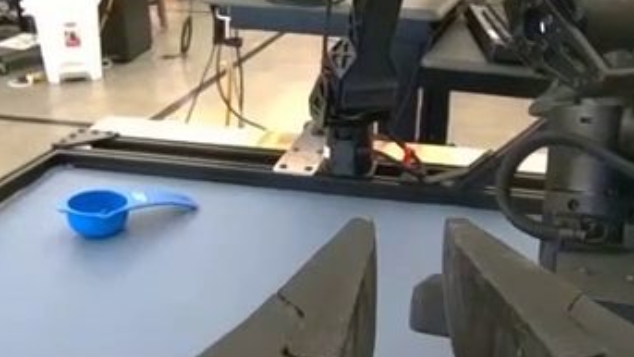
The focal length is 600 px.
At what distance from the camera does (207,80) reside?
3997 millimetres

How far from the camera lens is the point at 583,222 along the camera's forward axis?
0.994 feet

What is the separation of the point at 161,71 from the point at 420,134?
3.41 meters

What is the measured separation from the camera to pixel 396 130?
3.488ft

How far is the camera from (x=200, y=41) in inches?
195.90

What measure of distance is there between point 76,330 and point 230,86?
989 millimetres

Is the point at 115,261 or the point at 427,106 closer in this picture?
the point at 115,261

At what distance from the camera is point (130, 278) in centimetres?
54.1

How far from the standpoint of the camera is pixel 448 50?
1.08m

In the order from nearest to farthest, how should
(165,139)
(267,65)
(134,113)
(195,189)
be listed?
(195,189) → (165,139) → (134,113) → (267,65)

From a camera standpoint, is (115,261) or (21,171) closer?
(115,261)

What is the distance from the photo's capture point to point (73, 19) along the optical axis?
12.981ft

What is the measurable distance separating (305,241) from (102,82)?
3766 mm

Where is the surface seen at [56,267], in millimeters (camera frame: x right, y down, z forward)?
(-232, 78, 556)

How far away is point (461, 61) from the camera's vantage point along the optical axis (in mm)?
1031

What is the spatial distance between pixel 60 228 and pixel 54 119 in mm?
3051

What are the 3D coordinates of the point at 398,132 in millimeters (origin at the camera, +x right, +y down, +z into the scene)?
(147, -84, 1068)

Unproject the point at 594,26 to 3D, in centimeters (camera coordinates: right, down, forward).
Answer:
(14.4, -7.9, 29.7)

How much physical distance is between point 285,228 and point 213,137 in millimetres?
247

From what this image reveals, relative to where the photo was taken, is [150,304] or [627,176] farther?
[150,304]

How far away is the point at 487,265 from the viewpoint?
8.4 centimetres

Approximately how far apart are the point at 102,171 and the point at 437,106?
0.67 meters

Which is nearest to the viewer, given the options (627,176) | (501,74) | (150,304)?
(627,176)
